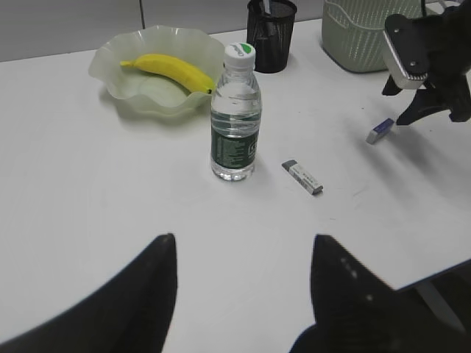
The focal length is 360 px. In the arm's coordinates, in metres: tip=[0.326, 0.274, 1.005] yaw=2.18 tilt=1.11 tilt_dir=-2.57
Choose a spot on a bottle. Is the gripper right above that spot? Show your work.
Bottle: pixel (235, 122)
Going straight down, the gripper lands: below the image
Gap right in the image ≈ 0.007 m
Gap up in the image ≈ 0.249 m
Image right, in the arm's axes = (cos(yaw), sin(yaw)) = (cos(2.18), sin(2.18)) = (-0.572, 0.820)
Image up, in the arm's axes = (-sin(yaw), cos(yaw)) = (-0.820, -0.572)
Move = gap right * image right + gap up * image up = 0.007 * (-0.572, 0.820) + 0.249 * (-0.820, -0.572) = (-0.208, -0.137) m
Target = tip + move = (0.326, 0.274) + (-0.208, -0.137) = (0.118, 0.137) m
Length of the move = sqrt((-0.208)^2 + (-0.137)^2) = 0.249 m
Lined up (within 0.02 m)? 0.249 >= 0.02, so no
